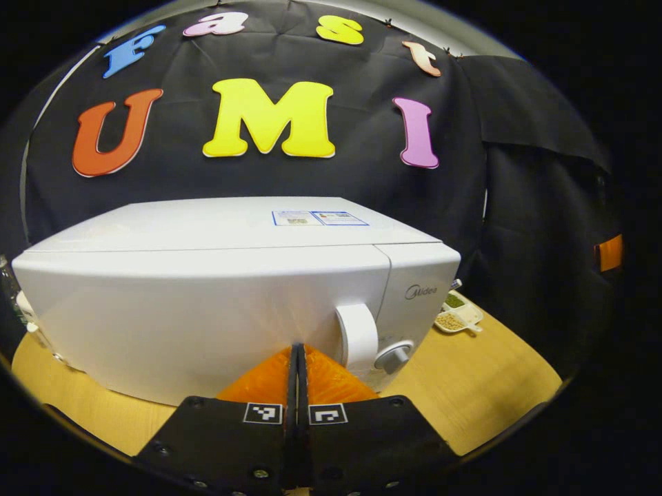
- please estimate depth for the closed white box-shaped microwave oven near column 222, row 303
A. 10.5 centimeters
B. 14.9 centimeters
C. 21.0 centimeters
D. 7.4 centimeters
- A
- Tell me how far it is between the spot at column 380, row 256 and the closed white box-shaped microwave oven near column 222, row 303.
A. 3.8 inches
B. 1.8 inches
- A
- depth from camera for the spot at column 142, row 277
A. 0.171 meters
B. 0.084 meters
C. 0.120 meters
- B
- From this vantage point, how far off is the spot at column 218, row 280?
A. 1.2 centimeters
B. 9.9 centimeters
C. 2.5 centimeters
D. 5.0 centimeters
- B
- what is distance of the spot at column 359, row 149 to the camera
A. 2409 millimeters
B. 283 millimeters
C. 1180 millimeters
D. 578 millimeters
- D
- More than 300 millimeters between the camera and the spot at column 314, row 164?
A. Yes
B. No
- A
